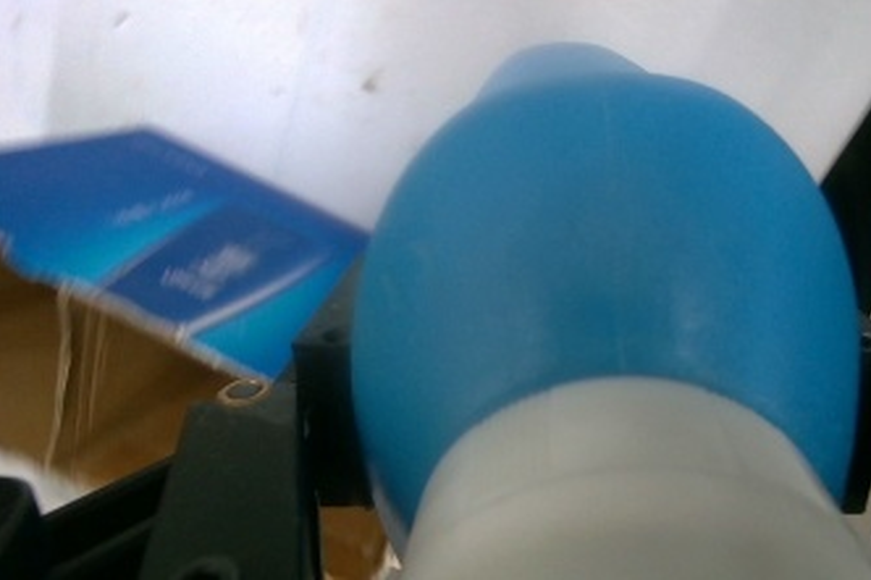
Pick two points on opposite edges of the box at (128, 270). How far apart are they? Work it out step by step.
Actual size ≈ 18.0 cm
Edges: (39, 459), (185, 151)
Apparent size = √((185 − 39)² + (459 − 151)²) = 341 px
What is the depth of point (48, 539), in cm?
6.1
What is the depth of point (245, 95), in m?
0.343
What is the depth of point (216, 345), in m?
0.222
